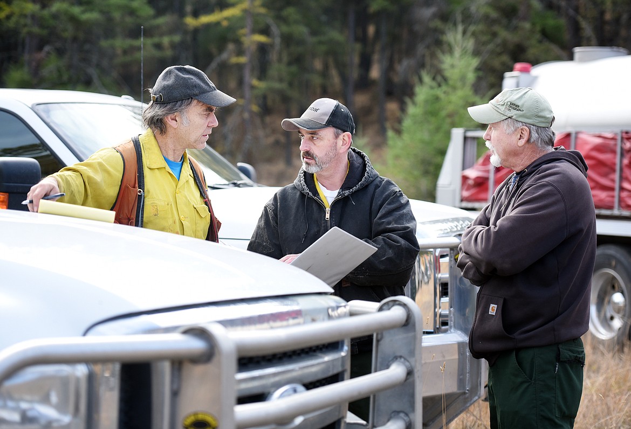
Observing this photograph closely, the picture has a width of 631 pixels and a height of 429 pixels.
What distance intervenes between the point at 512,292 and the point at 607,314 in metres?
5.23

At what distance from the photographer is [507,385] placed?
3.21 meters

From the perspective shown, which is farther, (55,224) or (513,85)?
(513,85)

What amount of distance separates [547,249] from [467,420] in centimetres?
207

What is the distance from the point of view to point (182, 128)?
11.4 feet

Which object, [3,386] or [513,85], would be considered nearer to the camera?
[3,386]

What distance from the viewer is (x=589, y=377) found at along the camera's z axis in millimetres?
5848

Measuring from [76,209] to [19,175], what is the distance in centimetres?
75

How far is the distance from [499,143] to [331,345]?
152 centimetres

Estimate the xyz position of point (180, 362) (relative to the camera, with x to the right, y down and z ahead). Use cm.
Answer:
(-32, 35, 172)

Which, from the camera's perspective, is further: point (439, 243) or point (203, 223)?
point (439, 243)

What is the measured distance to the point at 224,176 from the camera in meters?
5.24

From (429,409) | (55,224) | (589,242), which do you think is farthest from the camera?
(429,409)

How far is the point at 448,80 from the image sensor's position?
19.6m

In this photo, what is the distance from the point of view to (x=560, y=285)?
3107 mm

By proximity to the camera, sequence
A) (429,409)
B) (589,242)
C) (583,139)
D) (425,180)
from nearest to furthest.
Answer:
(589,242)
(429,409)
(583,139)
(425,180)

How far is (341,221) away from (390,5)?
35.3 metres

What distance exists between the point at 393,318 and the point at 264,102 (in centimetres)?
3915

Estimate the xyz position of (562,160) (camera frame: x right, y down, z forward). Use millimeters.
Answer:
(1096, -238, 3240)

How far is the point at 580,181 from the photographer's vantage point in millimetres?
3146

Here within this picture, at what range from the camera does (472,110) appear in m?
3.62

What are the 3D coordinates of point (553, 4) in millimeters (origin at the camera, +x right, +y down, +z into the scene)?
(10645, -9413, 32688)

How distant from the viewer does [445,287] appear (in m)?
4.22
